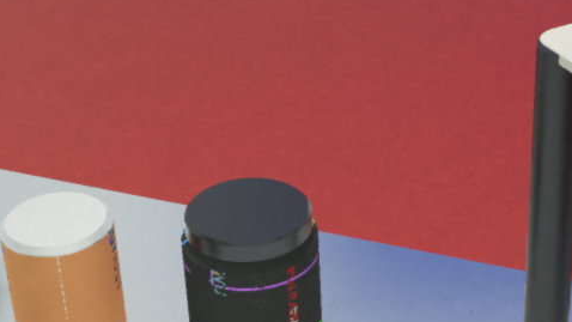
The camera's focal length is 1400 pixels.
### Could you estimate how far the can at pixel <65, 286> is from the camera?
About 0.89 m.

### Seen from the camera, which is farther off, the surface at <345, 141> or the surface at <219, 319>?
The surface at <345, 141>.

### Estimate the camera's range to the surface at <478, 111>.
About 2.87 m.

